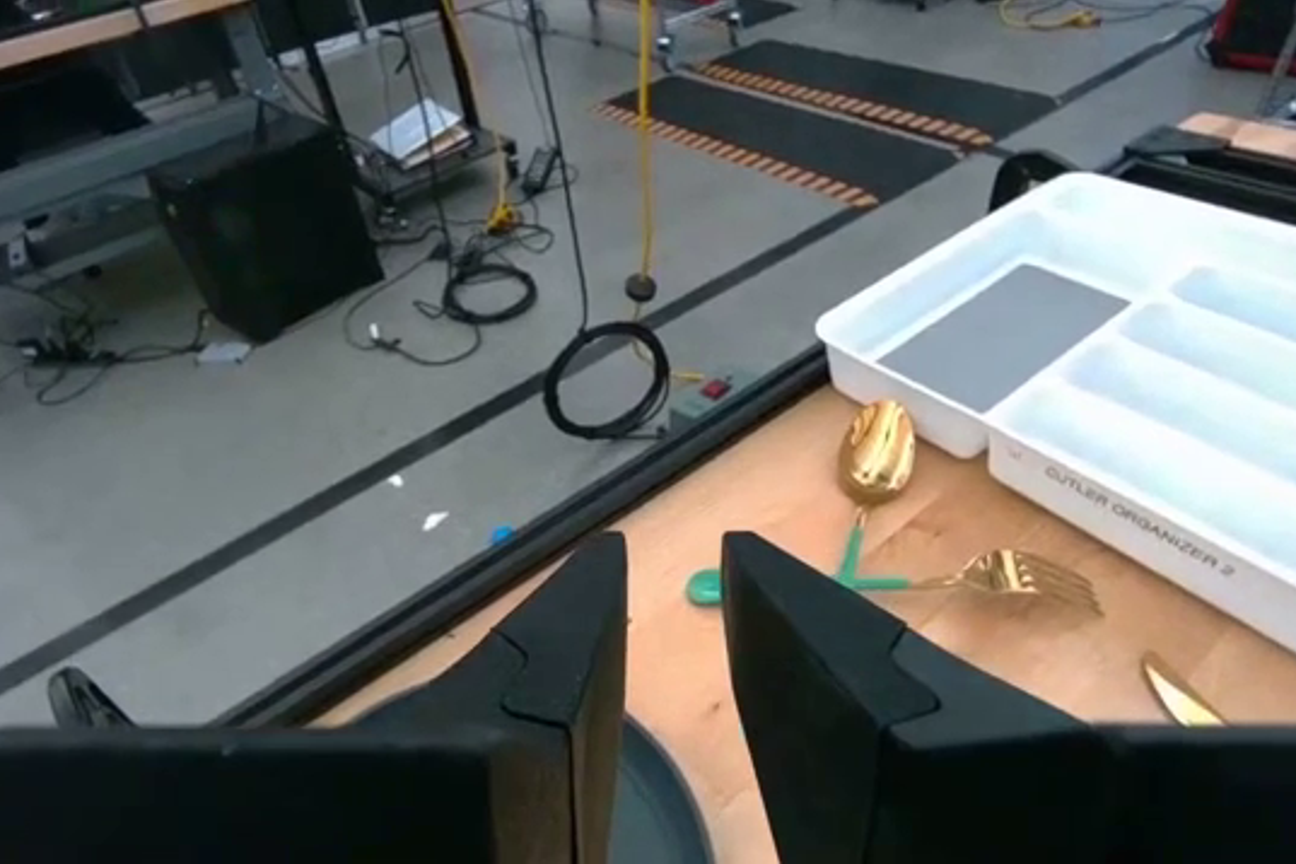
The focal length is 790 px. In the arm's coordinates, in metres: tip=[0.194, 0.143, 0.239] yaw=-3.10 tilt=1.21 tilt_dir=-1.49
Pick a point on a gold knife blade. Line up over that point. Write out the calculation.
Gold knife blade: at (1169, 684)
Going straight down, the gripper lands: below the image
Error right in the image ≈ 0.212 m
Error up in the image ≈ 0.122 m
Image right, in the arm's axes = (cos(yaw), sin(yaw)) = (cos(-3.10), sin(-3.10)) = (-0.999, -0.042)
Image up, in the arm's axes = (-sin(yaw), cos(yaw)) = (0.042, -0.999)
Move = error right * image right + error up * image up = 0.212 * (-0.999, -0.042) + 0.122 * (0.042, -0.999) = (-0.207, -0.131) m
Target = tip + move = (0.194, 0.143) + (-0.207, -0.131) = (-0.013, 0.012) m
Length of the move = sqrt((-0.207)^2 + (-0.131)^2) = 0.245 m
Lined up already (within 0.02 m)? 0.245 >= 0.02, so no
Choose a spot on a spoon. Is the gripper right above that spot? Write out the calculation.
Spoon: at (879, 440)
Going straight down, the gripper lands: below the image
Error right in the image ≈ 0.119 m
Error up in the image ≈ 0.271 m
Image right, in the arm's axes = (cos(yaw), sin(yaw)) = (cos(-3.10), sin(-3.10)) = (-0.999, -0.042)
Image up, in the arm's axes = (-sin(yaw), cos(yaw)) = (0.042, -0.999)
Move = error right * image right + error up * image up = 0.119 * (-0.999, -0.042) + 0.271 * (0.042, -0.999) = (-0.107, -0.276) m
Target = tip + move = (0.194, 0.143) + (-0.107, -0.276) = (0.087, -0.133) m
Length of the move = sqrt((-0.107)^2 + (-0.276)^2) = 0.296 m
Lined up (within 0.02 m)? 0.296 >= 0.02, so no
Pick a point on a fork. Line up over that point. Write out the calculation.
Fork: at (1007, 573)
Going straight down, the gripper lands: below the image
Error right in the image ≈ 0.156 m
Error up in the image ≈ 0.175 m
Image right, in the arm's axes = (cos(yaw), sin(yaw)) = (cos(-3.10), sin(-3.10)) = (-0.999, -0.042)
Image up, in the arm's axes = (-sin(yaw), cos(yaw)) = (0.042, -0.999)
Move = error right * image right + error up * image up = 0.156 * (-0.999, -0.042) + 0.175 * (0.042, -0.999) = (-0.148, -0.181) m
Target = tip + move = (0.194, 0.143) + (-0.148, -0.181) = (0.046, -0.038) m
Length of the move = sqrt((-0.148)^2 + (-0.181)^2) = 0.234 m
Lined up already (within 0.02 m)? 0.234 >= 0.02, so no
